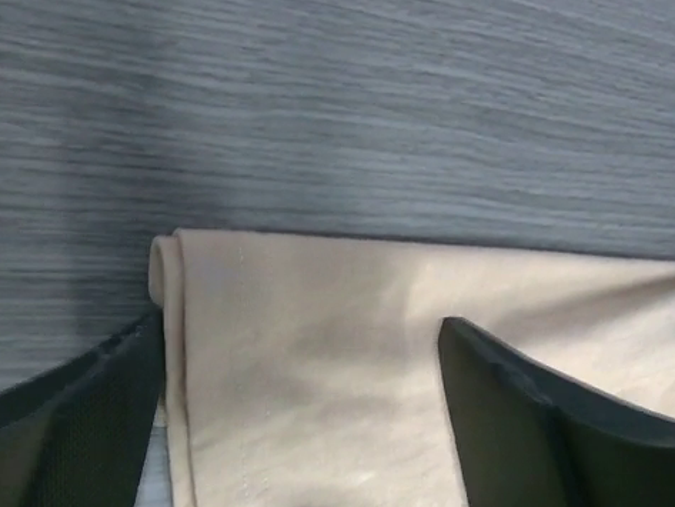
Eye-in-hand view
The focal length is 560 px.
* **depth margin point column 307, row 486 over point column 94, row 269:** 4 cm
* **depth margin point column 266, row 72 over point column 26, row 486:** 8 cm
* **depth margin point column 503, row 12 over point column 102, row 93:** 4 cm
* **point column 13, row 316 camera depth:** 14 cm
